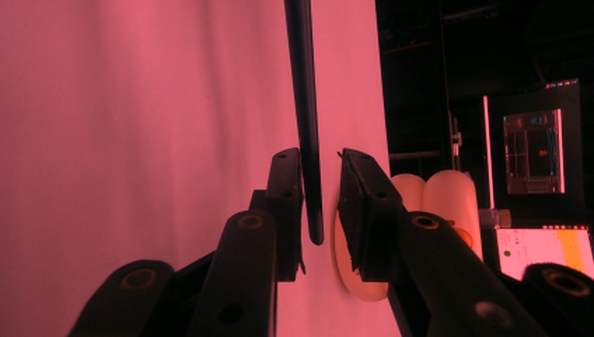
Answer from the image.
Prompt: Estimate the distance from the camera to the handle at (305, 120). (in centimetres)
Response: 8.3

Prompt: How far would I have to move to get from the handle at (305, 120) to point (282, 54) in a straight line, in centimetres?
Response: 12.0

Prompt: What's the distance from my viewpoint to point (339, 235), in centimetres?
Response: 22.3

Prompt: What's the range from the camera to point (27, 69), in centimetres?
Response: 7.6

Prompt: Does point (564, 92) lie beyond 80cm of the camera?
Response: yes

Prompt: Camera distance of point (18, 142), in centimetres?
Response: 7.4

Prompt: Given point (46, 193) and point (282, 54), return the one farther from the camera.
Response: point (282, 54)

